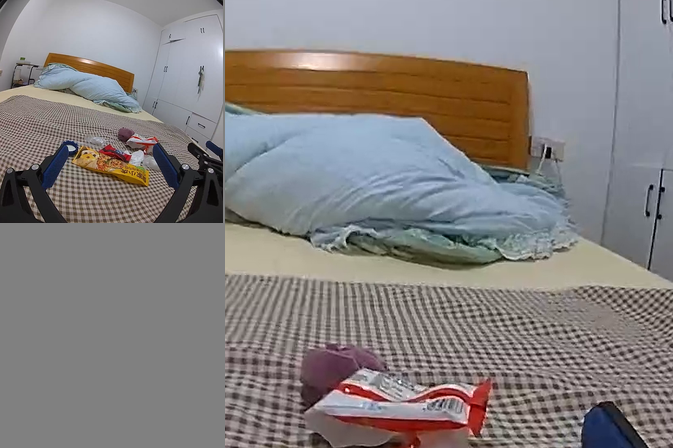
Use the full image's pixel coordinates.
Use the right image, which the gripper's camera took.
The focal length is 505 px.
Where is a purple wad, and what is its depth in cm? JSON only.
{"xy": [337, 365], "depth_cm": 41.5}
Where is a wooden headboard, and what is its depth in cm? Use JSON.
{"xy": [317, 85], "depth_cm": 183.6}
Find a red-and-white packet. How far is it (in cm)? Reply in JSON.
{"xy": [406, 400], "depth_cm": 36.6}
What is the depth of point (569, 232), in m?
1.288
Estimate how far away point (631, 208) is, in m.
1.852
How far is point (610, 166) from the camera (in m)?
2.032
